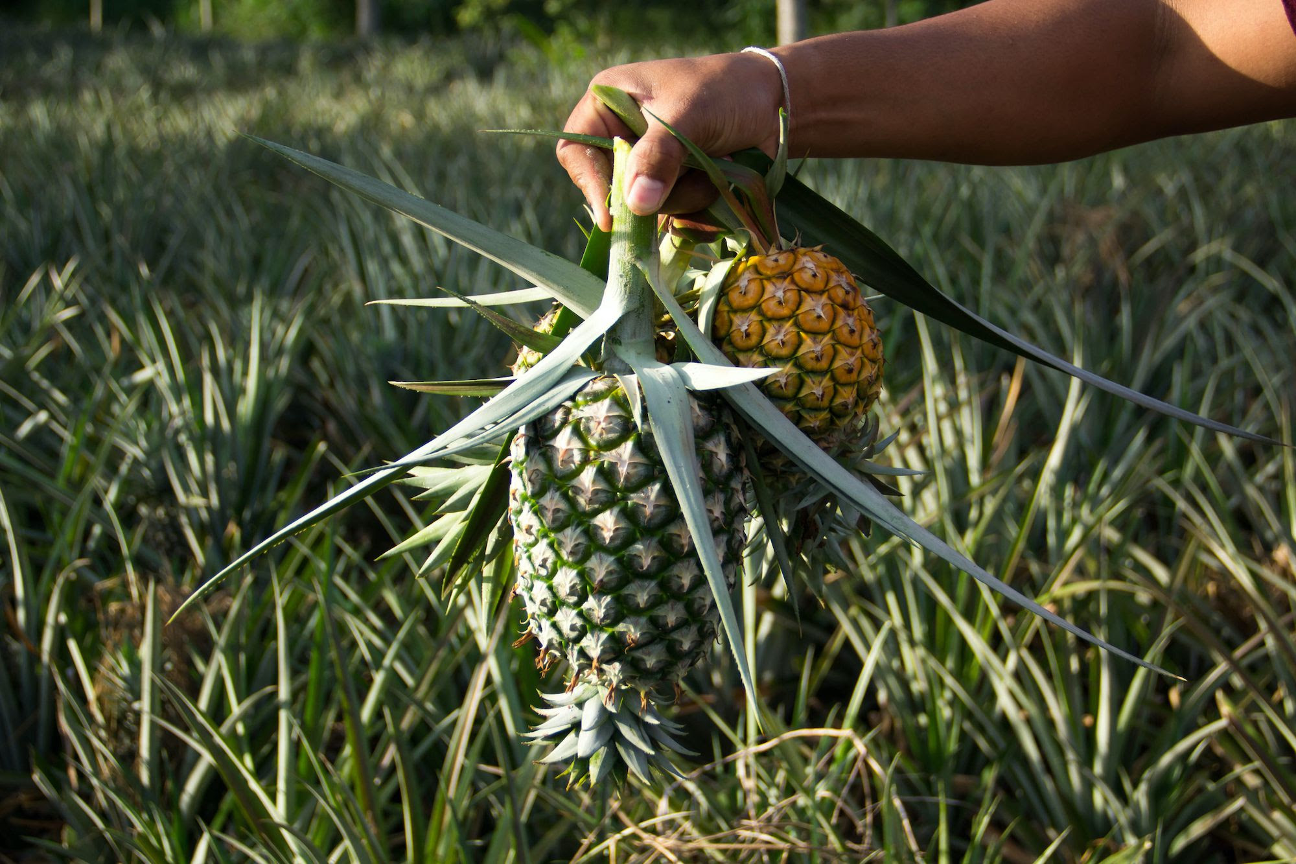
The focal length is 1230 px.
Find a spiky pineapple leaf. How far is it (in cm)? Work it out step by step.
Pixel: (849, 483)
Opposite edges: (643, 265), (1175, 677)
Size in pixels = √((1175 - 643)² + (677 - 265)²) = 673 px
Real size ≈ 31.6 cm
Distance = focal length × real size / size in pixels = 1230 × 31.6 / 673 = 57.8 cm
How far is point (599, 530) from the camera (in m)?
0.597
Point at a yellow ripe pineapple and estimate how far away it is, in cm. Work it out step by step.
Pixel: (805, 340)
Opposite edges: (753, 255), (859, 431)
Size in pixels = √((859 - 753)² + (431 - 255)²) = 205 px
Real size ≈ 10.6 cm
Distance = focal length × real size / size in pixels = 1230 × 10.6 / 205 = 63.6 cm
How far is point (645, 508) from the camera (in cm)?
59.3
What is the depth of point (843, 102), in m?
0.854
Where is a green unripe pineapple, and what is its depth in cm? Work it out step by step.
Pixel: (618, 566)
Opposite edges: (614, 772), (618, 379)
Size in pixels = √((618 - 614)² + (772 - 379)²) = 393 px
Real size ≈ 19.4 cm
Distance = focal length × real size / size in pixels = 1230 × 19.4 / 393 = 60.7 cm
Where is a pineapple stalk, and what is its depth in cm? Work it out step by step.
Pixel: (628, 273)
Opposite edges: (623, 140), (628, 371)
Size in pixels = √((628 - 623)² + (371 - 140)²) = 231 px
Real size ≈ 11.8 cm
Distance = focal length × real size / size in pixels = 1230 × 11.8 / 231 = 62.8 cm
